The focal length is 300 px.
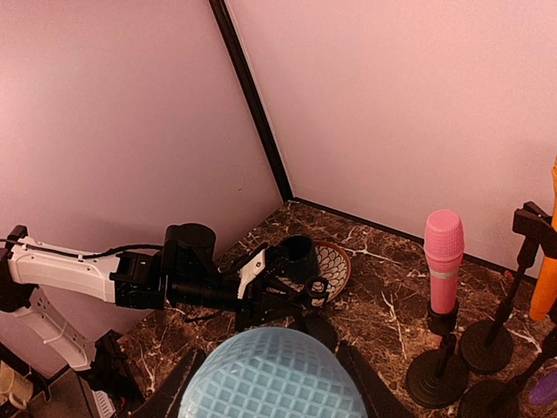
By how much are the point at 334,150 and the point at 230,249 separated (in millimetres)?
419

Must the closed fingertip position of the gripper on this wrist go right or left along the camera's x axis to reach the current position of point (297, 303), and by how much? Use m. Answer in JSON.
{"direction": "right", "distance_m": 0.042}

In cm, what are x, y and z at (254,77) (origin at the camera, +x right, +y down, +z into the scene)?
(-4.7, -38.4, 81.4)

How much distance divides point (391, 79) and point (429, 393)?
56.9cm

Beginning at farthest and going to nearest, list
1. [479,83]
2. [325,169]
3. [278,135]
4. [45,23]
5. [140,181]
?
[278,135] → [325,169] → [140,181] → [45,23] → [479,83]

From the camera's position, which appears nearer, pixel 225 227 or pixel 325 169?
pixel 325 169

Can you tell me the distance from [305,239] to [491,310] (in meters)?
0.44

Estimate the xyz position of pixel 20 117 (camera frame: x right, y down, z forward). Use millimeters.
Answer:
(-550, -203, 473)

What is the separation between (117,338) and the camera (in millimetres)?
722

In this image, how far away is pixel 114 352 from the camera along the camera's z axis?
0.66 metres

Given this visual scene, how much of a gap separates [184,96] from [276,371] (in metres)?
0.78

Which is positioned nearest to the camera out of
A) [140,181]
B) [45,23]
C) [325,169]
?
[45,23]

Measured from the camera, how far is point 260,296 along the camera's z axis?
0.42 metres

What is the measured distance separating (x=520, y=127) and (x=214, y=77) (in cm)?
74.2

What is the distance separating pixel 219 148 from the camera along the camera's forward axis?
84.3 centimetres

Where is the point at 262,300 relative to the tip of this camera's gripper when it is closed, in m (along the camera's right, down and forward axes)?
(-0.012, 0.079, 0.326)

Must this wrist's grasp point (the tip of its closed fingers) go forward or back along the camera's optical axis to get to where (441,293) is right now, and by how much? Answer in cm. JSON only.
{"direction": "forward", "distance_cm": 20.6}

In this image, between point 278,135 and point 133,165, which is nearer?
point 133,165

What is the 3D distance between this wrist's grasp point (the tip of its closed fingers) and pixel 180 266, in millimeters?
324

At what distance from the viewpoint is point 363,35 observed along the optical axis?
0.49m

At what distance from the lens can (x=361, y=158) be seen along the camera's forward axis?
0.70 metres

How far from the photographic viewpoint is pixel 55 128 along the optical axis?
1.760ft

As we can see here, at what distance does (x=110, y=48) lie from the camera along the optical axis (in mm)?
566

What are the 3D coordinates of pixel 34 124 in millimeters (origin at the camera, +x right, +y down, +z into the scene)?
(-525, -190, 500)

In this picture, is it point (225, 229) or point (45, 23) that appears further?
point (225, 229)

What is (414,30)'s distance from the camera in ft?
1.35

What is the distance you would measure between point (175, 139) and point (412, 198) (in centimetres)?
61.3
